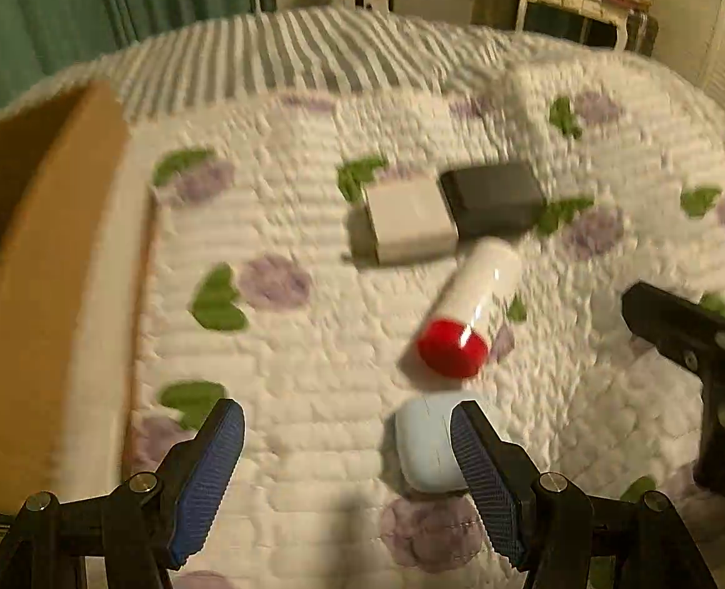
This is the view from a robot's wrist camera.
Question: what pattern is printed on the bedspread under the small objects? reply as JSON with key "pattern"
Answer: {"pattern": "floral"}

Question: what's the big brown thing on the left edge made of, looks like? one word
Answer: Cardboard

Question: How far is the quilt @ <335, 506> to the clustered boxes @ <410, 221>?
Answer: About 16.4cm apart.

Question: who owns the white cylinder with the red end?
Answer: Can't tell from the photo who owns it.

Question: Of the clustered boxes @ <410, 221> and the quilt @ <335, 506>, which lies nearer to the camera?
Answer: The quilt sits closer.

Question: Which is at less depth: the spot at pixel <214, 221> or the cardboard box @ <48, 268>?
Answer: The cardboard box @ <48, 268> is nearer.

